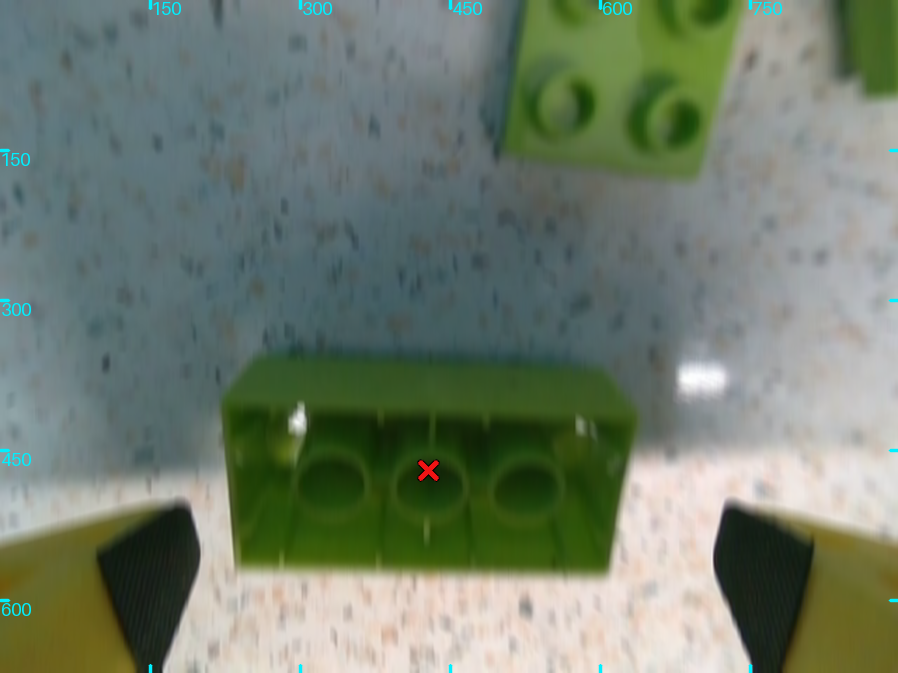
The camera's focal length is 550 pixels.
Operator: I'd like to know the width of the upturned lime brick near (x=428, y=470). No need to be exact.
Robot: 4 centimetres
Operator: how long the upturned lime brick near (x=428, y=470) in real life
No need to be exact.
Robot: 6 centimetres
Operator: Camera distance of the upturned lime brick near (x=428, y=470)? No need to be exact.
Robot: 9 centimetres
